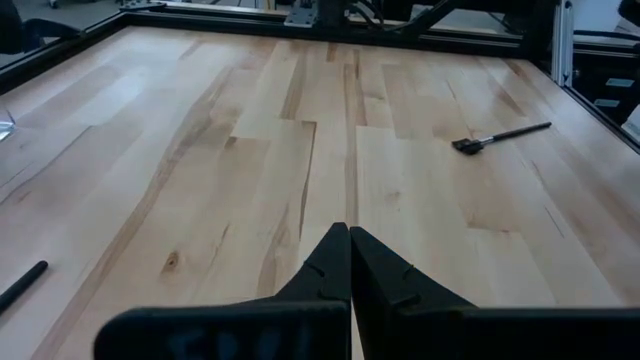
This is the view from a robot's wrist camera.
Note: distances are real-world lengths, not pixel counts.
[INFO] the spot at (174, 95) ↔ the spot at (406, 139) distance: 0.28 m
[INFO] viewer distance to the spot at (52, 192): 0.26 m
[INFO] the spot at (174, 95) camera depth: 0.39 m
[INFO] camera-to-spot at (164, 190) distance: 0.27 m
